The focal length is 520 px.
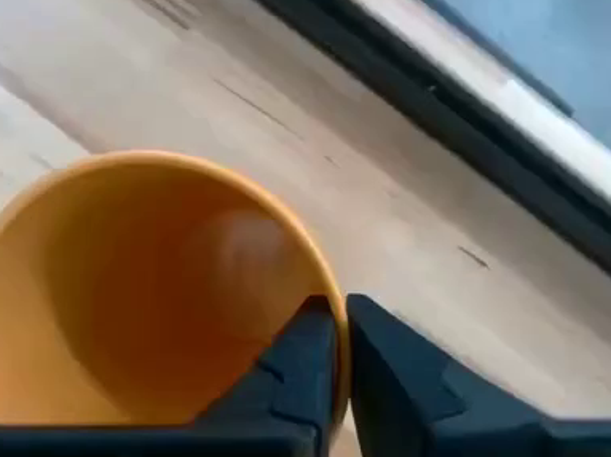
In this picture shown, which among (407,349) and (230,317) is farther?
(230,317)

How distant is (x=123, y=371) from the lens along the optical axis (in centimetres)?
13.3

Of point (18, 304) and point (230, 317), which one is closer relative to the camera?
point (18, 304)

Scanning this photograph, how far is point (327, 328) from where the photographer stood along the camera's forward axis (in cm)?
8.6

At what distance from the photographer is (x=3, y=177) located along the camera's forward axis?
218mm

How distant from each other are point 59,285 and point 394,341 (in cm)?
8.1

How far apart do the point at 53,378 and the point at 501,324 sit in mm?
185

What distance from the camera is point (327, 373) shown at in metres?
0.072

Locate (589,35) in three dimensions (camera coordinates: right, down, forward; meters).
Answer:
(0.531, -0.361, 0.976)

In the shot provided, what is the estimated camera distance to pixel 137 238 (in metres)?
0.137

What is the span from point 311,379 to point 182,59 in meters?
0.190

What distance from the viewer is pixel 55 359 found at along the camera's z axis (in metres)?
0.117

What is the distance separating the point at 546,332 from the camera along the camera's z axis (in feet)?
0.761

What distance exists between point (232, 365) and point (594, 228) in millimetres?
169

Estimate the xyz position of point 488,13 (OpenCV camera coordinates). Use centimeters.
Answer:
(32.7, -38.4, 92.9)

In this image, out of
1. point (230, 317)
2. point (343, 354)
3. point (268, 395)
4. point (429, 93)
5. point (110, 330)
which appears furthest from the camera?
point (429, 93)

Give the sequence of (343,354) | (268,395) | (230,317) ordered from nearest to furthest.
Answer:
1. (268,395)
2. (343,354)
3. (230,317)

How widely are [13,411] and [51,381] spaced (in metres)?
0.013

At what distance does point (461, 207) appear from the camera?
0.231m

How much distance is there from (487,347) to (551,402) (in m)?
0.038

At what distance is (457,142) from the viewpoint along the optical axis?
0.226 metres

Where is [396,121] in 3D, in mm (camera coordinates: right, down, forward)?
(40, -47, 230)

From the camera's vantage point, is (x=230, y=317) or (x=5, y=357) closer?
(x=5, y=357)
